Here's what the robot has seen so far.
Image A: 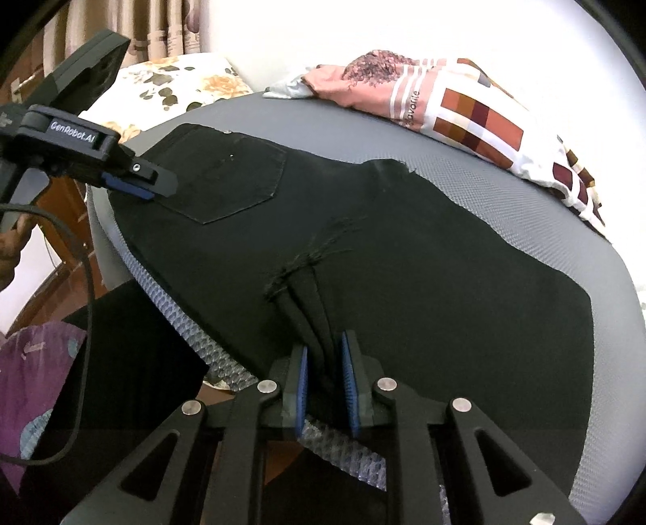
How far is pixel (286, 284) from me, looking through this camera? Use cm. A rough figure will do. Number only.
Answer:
15
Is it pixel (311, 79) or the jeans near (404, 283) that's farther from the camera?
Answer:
pixel (311, 79)
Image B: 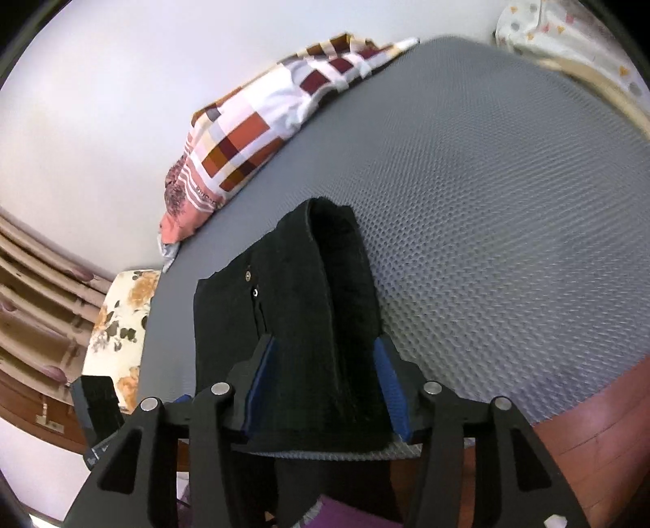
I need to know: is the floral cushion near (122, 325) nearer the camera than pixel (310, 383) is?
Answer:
No
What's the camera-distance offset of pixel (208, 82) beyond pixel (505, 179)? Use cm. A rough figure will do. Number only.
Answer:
28
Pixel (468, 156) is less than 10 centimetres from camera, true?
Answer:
No
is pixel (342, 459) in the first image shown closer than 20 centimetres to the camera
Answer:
Yes
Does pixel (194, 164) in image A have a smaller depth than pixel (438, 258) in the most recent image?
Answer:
No
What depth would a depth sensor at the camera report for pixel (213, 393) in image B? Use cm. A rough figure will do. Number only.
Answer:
7
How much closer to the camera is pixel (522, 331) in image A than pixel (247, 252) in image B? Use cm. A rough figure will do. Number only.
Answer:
11
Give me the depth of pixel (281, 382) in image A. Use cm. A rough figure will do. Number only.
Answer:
8
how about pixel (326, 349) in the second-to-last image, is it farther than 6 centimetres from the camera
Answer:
Yes
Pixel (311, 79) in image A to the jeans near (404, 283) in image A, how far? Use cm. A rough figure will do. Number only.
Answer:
59
